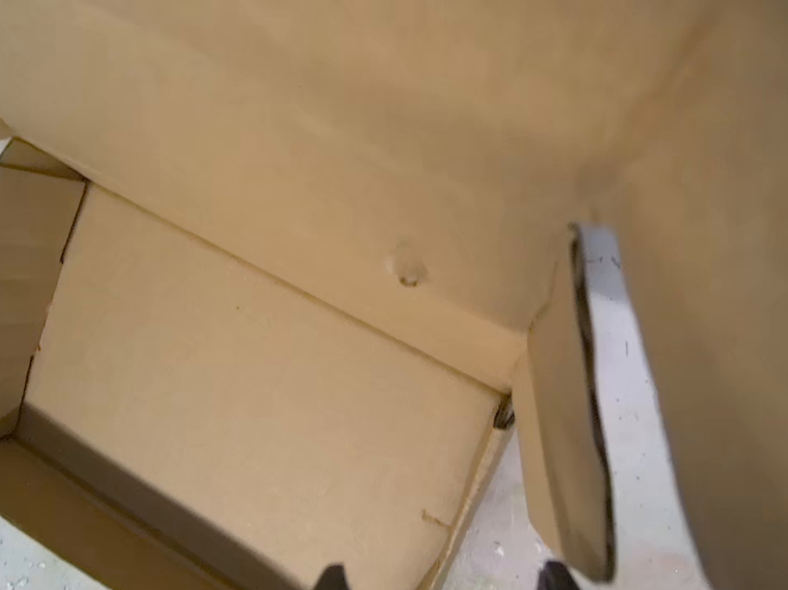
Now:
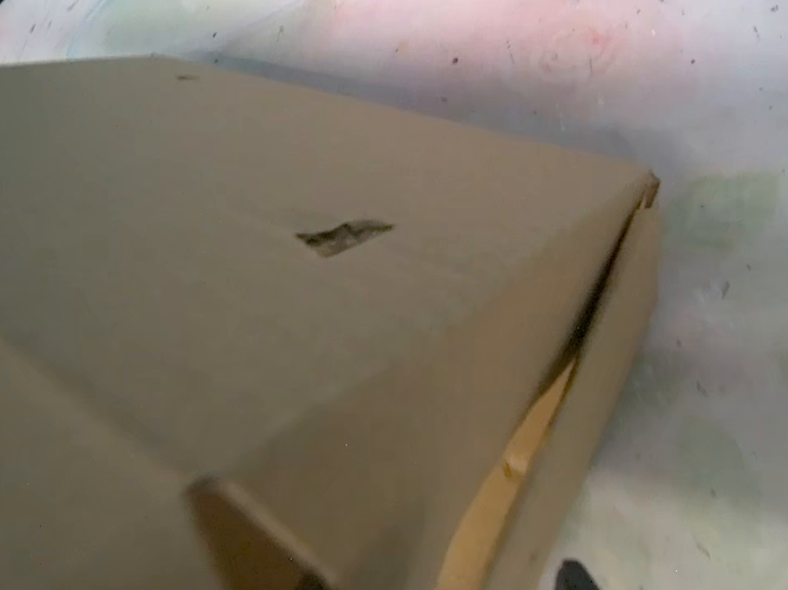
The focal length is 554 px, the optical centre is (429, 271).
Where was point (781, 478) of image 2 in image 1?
out of view
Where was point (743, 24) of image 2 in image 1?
[611, 339]
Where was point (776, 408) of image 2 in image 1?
out of view
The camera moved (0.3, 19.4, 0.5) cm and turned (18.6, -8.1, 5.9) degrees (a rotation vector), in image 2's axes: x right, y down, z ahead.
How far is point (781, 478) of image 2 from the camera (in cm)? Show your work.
Match in image 1: out of view, so can't triangulate
Depth ~ 18.2 cm
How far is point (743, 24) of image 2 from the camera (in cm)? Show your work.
Match in image 1: (611, 339)
Lens distortion: small, but non-square pixels can throw off triangulation
Depth ~ 22.4 cm
